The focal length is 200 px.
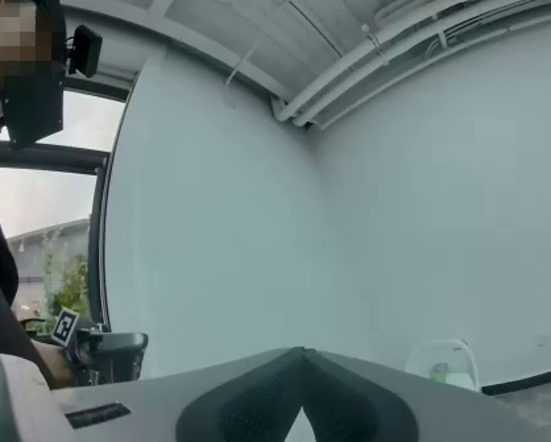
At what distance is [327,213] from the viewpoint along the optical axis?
1.928m

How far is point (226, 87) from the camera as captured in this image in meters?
1.736

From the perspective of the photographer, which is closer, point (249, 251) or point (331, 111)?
point (249, 251)

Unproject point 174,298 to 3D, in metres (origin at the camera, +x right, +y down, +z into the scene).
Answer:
(-0.404, 0.293, 0.718)

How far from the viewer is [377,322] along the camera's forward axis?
158.3cm

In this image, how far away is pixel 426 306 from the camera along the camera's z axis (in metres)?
1.293

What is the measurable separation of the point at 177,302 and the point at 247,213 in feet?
2.124

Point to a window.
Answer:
(49, 239)

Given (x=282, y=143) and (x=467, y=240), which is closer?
(x=467, y=240)

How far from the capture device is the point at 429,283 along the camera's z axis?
4.326ft

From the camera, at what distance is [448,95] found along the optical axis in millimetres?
1338

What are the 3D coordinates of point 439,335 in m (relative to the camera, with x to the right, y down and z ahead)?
(1.358, 0.938, 1.151)

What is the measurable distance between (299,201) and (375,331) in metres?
1.444

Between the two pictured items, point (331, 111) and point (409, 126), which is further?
point (331, 111)

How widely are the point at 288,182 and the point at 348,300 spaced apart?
3.673ft

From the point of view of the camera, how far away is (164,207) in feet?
2.875

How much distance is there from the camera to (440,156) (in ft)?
4.531

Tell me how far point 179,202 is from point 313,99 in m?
1.850
